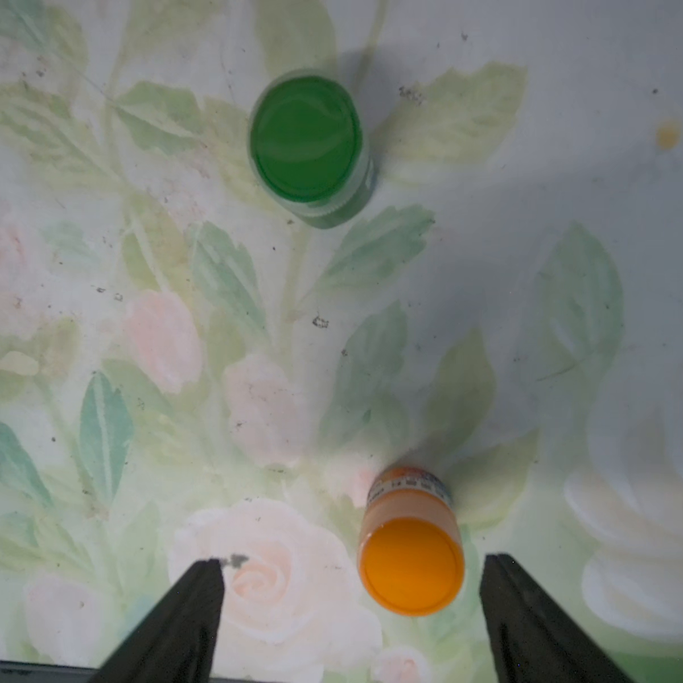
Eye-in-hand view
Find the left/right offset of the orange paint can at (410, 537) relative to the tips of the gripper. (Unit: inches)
About 0.8 in right.

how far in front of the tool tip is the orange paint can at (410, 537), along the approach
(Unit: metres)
Approx. 0.018 m.

